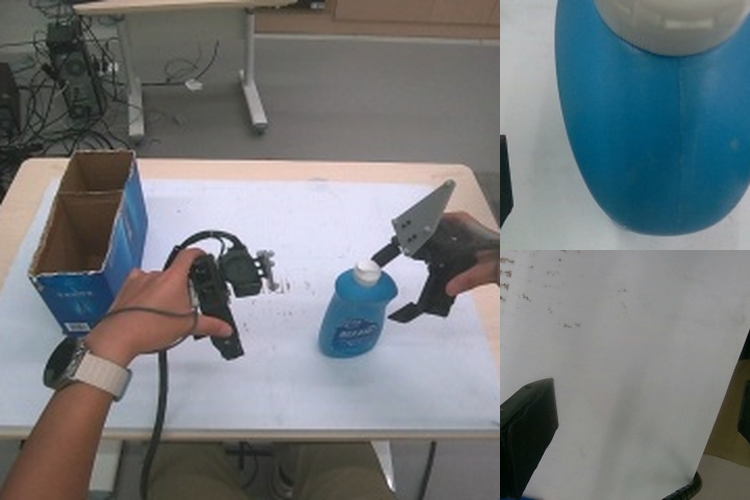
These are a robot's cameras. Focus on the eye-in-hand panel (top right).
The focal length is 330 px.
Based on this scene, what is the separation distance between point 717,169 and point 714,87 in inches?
0.73

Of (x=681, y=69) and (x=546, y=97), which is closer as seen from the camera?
(x=681, y=69)

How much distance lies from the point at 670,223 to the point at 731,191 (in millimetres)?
16

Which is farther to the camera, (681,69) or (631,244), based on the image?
(631,244)

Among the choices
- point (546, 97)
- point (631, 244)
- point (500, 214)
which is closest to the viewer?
point (500, 214)

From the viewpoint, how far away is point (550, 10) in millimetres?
271

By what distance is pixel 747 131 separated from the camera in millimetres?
73

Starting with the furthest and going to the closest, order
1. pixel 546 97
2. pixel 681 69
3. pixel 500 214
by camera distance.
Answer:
pixel 546 97 > pixel 500 214 > pixel 681 69

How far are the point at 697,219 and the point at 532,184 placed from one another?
6.73 inches

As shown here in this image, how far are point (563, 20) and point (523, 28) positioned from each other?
21.0 centimetres

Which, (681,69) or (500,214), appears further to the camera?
(500,214)

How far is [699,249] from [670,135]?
0.17 metres

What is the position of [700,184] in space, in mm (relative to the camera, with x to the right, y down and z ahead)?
(17, 13, 74)

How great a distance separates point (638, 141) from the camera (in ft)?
0.23

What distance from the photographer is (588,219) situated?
8.72 inches

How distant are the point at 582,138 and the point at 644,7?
3.3 cm

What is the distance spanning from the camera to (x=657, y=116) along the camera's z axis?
0.07 m

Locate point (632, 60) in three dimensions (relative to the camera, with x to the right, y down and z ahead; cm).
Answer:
(0.1, -1.3, 6.4)

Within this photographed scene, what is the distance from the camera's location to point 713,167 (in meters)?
0.07

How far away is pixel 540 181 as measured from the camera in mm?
229

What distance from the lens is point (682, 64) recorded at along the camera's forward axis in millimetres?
64

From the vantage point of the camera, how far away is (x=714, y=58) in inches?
2.58

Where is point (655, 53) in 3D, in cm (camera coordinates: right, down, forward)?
(0.6, -1.3, 6.3)
